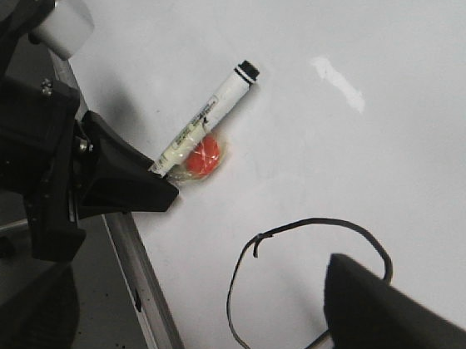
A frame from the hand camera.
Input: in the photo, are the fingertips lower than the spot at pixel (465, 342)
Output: No.
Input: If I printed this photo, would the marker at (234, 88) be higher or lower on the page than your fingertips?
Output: In the photo, the marker at (234, 88) appears higher than the fingertips.
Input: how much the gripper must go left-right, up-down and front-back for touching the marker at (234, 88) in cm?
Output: 2.2 centimeters right, 3.2 centimeters up and 17.1 centimeters forward, gripper frame.
